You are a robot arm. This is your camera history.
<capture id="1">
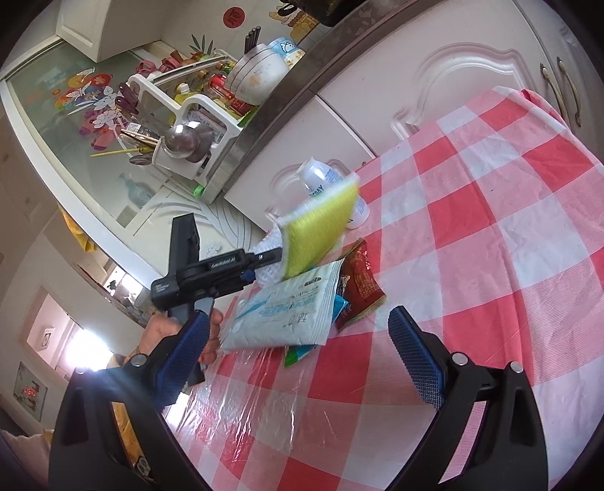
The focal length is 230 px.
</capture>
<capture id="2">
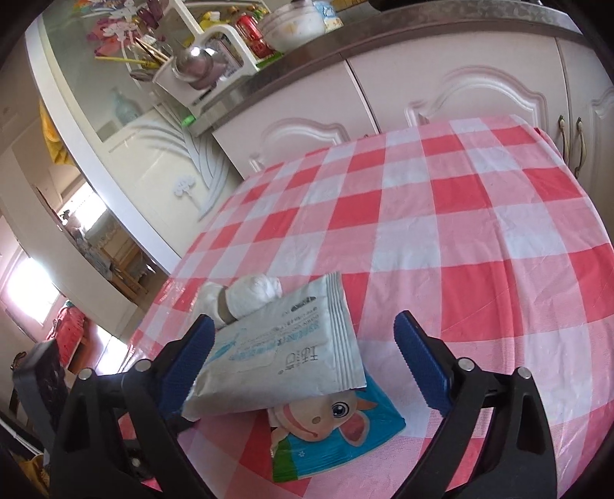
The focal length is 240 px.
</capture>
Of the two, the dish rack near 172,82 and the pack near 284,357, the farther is the dish rack.
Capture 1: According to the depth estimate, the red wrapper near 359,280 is nineteen centimetres from the camera.
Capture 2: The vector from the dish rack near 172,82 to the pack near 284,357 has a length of fifty-eight centimetres.
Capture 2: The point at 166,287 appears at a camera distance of thirty-six centimetres.
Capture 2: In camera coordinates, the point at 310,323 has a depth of fourteen centimetres.
